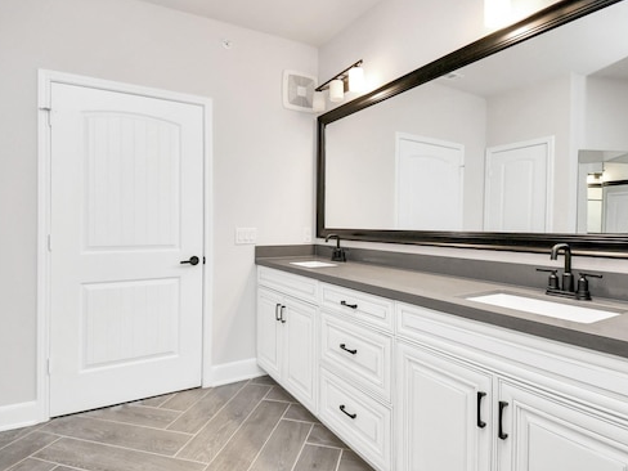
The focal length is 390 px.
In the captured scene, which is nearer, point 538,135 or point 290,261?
point 538,135

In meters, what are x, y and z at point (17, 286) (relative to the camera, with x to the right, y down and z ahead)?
(-1.73, 0.29, 2.26)

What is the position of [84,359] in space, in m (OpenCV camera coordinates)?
(-1.45, 0.78, 2.46)

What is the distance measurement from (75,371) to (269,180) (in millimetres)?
1811

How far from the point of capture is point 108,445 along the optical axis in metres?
2.11

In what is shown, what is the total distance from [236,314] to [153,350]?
0.61 metres

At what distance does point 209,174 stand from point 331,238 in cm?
102

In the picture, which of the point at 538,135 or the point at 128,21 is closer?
the point at 538,135

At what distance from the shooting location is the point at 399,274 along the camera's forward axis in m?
2.14

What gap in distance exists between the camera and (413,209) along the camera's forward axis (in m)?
2.37

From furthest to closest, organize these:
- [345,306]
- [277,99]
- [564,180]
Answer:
[277,99] > [345,306] > [564,180]

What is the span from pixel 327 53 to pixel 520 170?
196 centimetres

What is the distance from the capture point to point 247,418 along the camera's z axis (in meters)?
2.42

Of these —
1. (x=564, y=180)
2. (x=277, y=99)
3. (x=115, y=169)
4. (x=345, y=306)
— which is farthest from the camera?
(x=277, y=99)

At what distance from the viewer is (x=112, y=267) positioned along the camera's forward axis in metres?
2.51

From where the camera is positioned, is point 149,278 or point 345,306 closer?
point 345,306

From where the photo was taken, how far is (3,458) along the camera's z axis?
6.55ft

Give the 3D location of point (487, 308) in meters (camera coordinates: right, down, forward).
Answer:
(0.57, 0.24, 1.30)

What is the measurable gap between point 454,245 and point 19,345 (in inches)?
100

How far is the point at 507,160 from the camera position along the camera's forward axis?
1.85 meters

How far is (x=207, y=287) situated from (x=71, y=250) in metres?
0.90

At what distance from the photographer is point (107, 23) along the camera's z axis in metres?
2.43

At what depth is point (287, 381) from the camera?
2549 millimetres
